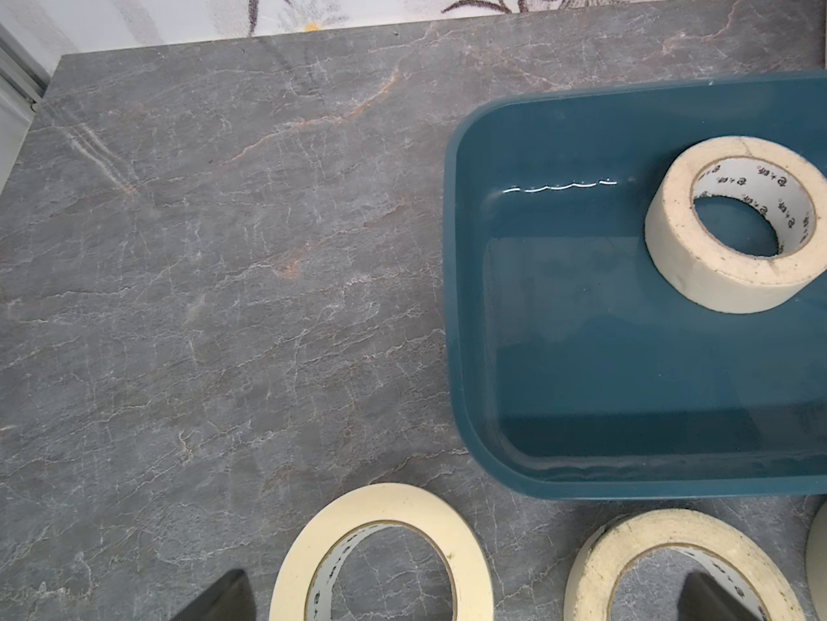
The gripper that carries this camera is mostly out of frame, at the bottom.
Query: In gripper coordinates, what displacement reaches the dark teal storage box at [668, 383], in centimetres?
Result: Move the gripper 13.7 centimetres to the right, 6.1 centimetres down and 18.5 centimetres forward.
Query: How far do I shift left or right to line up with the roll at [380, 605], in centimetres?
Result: From here, 4.7 centimetres to the left.
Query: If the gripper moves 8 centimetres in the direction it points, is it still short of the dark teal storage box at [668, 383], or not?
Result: yes
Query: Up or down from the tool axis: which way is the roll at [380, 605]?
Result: In the gripper's frame, the vertical direction toward the roll at [380, 605] is down.
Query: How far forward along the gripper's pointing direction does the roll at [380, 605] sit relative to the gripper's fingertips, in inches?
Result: That'd be 4.0 inches.
